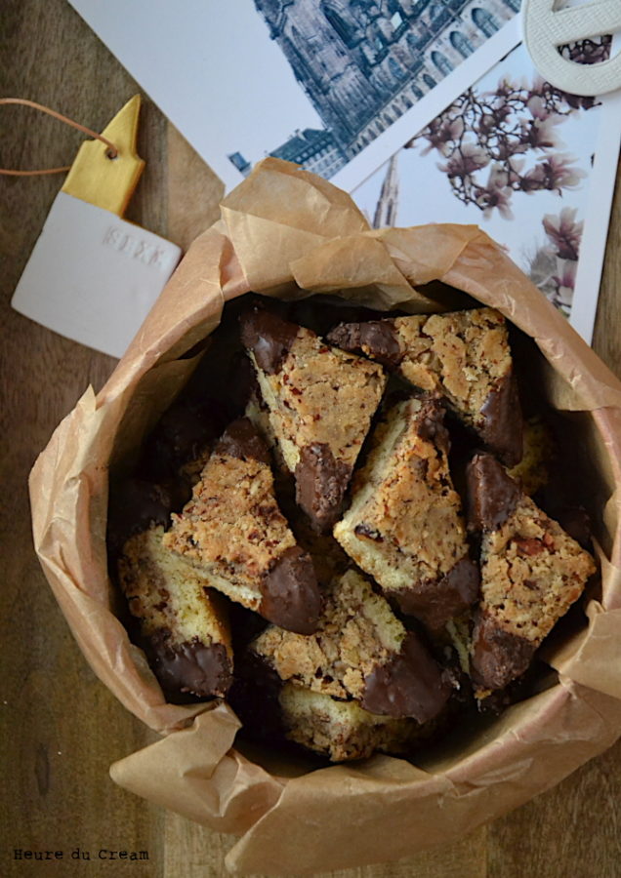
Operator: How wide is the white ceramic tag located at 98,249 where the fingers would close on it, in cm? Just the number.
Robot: 4.9
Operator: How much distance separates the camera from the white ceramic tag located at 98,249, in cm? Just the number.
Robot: 47.8
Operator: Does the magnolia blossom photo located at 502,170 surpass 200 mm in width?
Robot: no
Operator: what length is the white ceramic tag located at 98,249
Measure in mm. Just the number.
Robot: 87
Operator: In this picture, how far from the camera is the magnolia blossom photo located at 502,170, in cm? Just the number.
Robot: 47.8
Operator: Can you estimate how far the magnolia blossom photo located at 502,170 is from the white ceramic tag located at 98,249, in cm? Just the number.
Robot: 14.4
